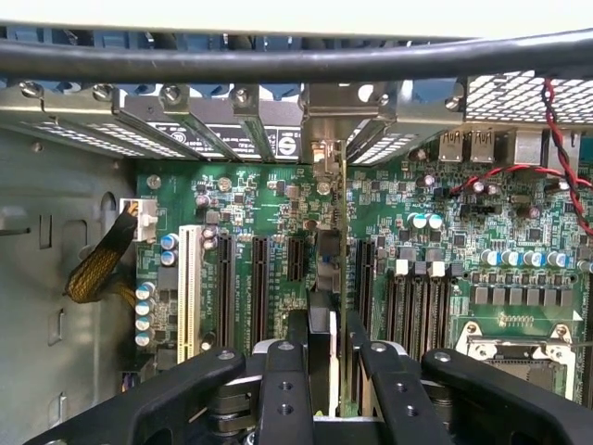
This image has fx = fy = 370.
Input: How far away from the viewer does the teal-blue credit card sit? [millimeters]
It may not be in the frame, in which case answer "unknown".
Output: unknown
